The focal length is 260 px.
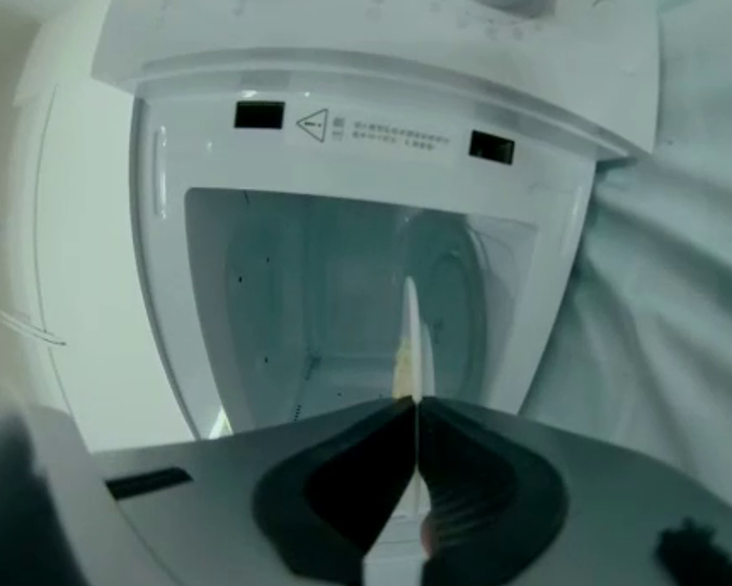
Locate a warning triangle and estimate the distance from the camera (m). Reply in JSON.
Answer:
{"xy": [312, 125], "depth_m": 0.097}

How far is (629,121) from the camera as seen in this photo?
6.0 cm

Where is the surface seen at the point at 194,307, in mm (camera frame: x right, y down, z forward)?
(-95, 9, 135)

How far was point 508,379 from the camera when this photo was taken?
151 mm

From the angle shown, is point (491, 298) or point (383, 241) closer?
point (491, 298)

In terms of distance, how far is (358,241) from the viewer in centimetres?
35.8

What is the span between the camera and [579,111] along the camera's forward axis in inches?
2.54

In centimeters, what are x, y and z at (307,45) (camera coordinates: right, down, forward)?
(-2.3, -7.9, 6.4)

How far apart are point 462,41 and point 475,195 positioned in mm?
67

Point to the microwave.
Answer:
(387, 21)

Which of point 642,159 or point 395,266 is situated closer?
point 642,159

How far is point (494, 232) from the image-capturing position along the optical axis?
0.157m

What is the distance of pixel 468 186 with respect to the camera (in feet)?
0.350

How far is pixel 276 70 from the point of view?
7.3 centimetres

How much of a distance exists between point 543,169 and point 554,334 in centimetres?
10.9

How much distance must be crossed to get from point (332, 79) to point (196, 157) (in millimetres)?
72

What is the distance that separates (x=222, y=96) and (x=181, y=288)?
9.8 cm

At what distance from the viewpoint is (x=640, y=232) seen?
7.8cm
